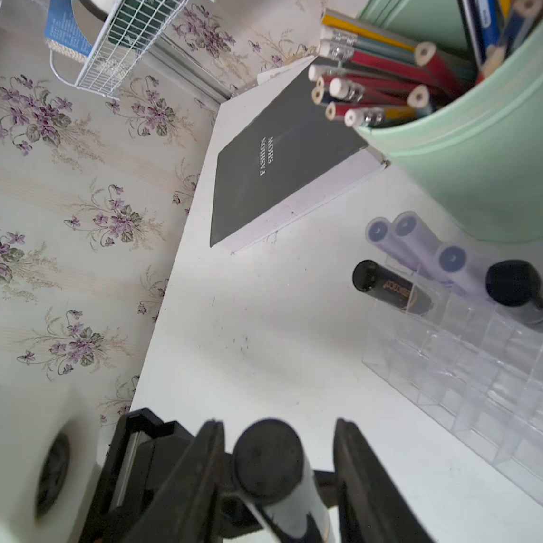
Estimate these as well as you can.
### In a copy of this image mirrored top-to-bottom, is the grey book at x=296, y=157 to the right or left of the mint-green cup at x=512, y=155?
Left.

### Suppose the lens faces south horizontally: is the mint-green cup at x=512, y=155 more to the east or west of the image centre?
West.

### Suppose a leash fixed at the camera lets a toy go as far as the mint-green cup at x=512, y=155 at most. Could the toy get to the grey book at x=296, y=157?
No.

